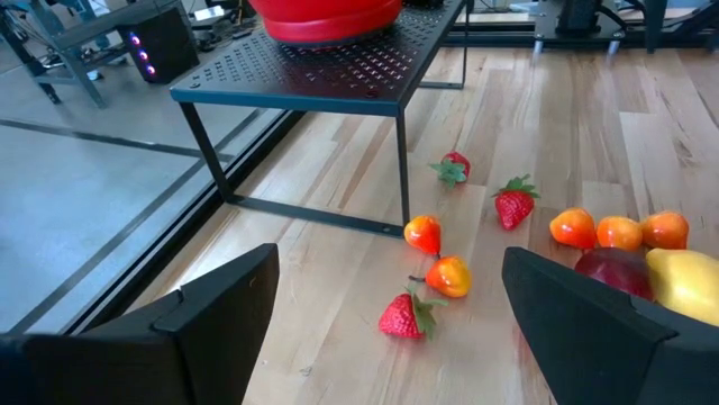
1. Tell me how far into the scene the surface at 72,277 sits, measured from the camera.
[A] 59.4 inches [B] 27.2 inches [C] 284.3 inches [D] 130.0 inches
[A] 59.4 inches
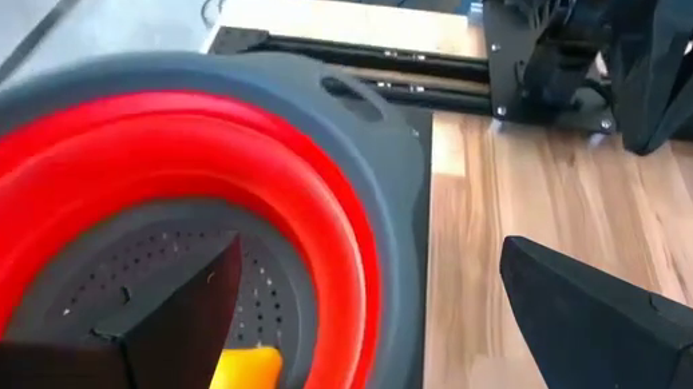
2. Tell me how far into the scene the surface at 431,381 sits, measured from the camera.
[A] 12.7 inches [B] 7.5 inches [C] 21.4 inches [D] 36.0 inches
[A] 12.7 inches
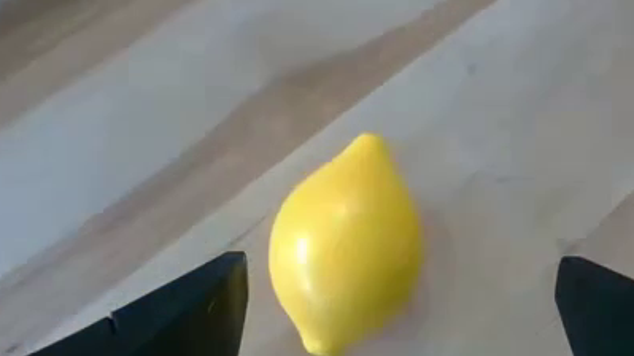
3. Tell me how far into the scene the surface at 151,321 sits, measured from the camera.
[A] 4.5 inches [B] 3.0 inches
[B] 3.0 inches
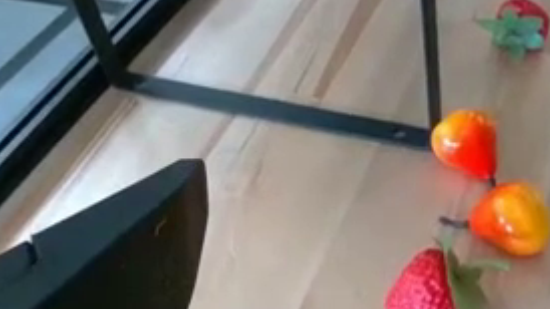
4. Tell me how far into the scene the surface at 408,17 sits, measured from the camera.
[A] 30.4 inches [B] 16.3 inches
[B] 16.3 inches
